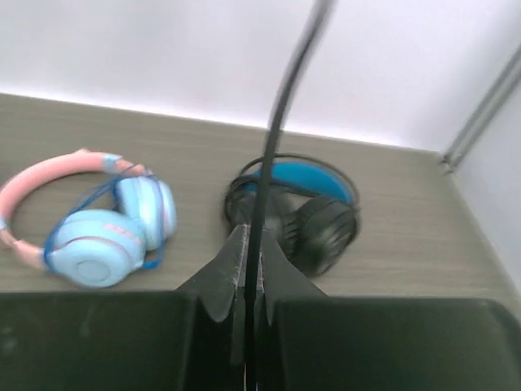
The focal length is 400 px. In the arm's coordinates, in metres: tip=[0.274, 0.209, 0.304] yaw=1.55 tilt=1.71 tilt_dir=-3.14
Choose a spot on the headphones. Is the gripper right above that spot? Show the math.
Headphones: pixel (96, 247)
Going straight down, the gripper lands: below the image
Gap right in the image ≈ -0.119 m
Gap up in the image ≈ 0.151 m
Image right, in the arm's axes = (cos(yaw), sin(yaw)) = (cos(1.55), sin(1.55)) = (0.021, 1.000)
Image up, in the arm's axes = (-sin(yaw), cos(yaw)) = (-1.000, 0.021)
Move = gap right * image right + gap up * image up = -0.119 * (0.021, 1.000) + 0.151 * (-1.000, 0.021) = (-0.153, -0.116) m
Goal = tip + move = (0.274, 0.209) + (-0.153, -0.116) = (0.121, 0.093) m
Length of the move = sqrt((-0.153)^2 + (-0.116)^2) = 0.192 m
Lined up (within 0.02 m)? 0.192 >= 0.02, so no
